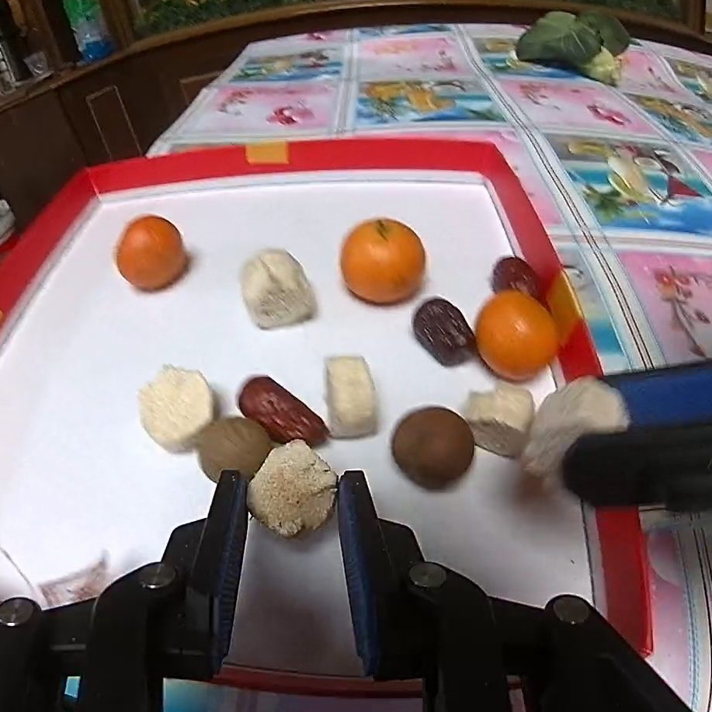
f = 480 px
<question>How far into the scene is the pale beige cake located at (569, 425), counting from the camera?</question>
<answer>8.8 cm</answer>
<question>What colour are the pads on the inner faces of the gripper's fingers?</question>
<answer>Dark blue</answer>
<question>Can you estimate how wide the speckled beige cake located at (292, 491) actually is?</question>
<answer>2.3 cm</answer>
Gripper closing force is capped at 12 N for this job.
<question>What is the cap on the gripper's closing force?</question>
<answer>12 N</answer>
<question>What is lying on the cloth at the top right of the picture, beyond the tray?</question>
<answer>A green leafy vegetable</answer>
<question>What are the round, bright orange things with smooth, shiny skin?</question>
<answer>Small oranges, like mandarins</answer>
